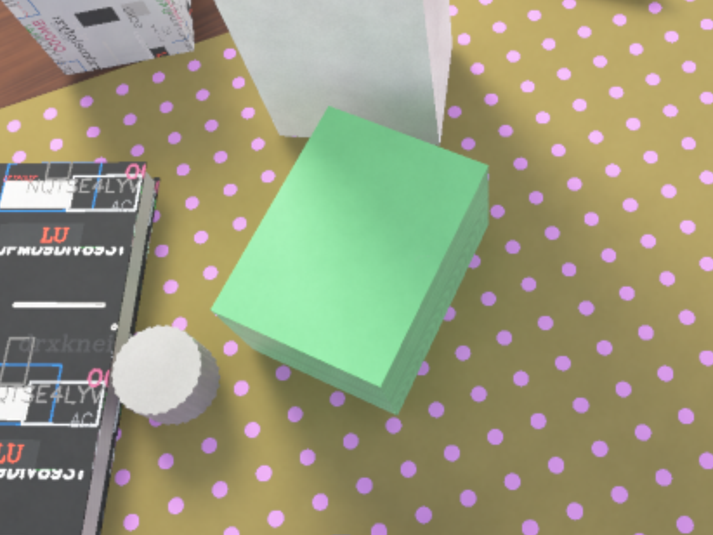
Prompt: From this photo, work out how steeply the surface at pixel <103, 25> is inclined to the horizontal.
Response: ~90°

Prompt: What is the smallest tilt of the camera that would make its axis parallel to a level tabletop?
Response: ~67°

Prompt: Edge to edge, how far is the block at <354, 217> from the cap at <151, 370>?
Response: ~0.5 in

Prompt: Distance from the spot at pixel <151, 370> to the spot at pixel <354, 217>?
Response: ~3.5 in

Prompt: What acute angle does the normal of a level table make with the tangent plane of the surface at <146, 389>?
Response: ~90°

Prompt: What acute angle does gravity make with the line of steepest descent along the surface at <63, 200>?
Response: ~90°

